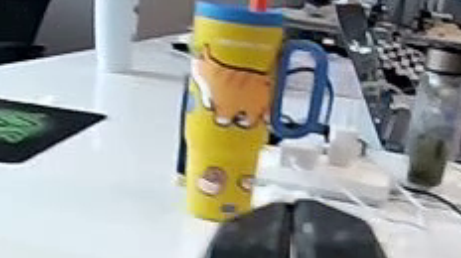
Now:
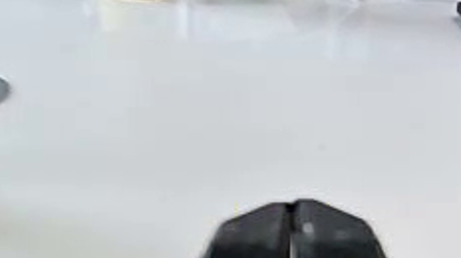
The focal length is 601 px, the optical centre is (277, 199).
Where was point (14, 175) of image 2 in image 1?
out of view
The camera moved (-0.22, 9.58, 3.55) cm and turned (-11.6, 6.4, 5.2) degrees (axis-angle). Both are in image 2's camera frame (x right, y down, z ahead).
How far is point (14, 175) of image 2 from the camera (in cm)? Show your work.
In image 1: out of view, so can't triangulate
Depth by eye: about 25.7 cm
